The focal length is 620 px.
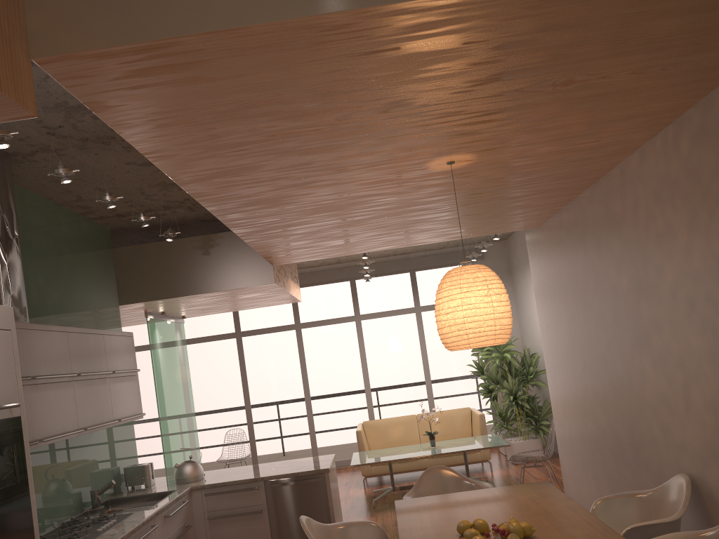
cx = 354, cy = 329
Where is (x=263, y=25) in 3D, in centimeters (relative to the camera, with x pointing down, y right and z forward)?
(-88, -26, 180)

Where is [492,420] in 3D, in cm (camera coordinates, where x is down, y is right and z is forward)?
(138, 209, 941)

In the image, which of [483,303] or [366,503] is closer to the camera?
[483,303]

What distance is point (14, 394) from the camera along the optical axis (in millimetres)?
2954

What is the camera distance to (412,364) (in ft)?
34.0

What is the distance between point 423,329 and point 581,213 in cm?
572

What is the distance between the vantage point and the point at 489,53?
2.18 metres

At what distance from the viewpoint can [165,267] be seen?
610 cm

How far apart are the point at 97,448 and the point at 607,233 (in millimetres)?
4370

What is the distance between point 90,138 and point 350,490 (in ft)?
19.4

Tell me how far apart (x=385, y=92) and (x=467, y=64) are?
13.0 inches

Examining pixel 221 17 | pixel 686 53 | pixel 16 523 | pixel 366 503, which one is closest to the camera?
pixel 221 17

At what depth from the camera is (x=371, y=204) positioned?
163 inches

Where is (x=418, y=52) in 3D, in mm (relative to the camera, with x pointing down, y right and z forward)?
(-938, 216, 2094)

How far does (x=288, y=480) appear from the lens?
526 centimetres

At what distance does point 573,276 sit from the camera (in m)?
5.14

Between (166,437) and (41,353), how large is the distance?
3345mm

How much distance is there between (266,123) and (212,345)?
8.31m

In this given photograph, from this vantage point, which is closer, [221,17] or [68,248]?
[221,17]

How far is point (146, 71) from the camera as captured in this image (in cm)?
197

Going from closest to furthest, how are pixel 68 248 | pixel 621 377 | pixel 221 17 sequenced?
pixel 221 17
pixel 621 377
pixel 68 248

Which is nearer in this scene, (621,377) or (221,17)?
(221,17)

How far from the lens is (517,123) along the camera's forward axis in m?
2.93
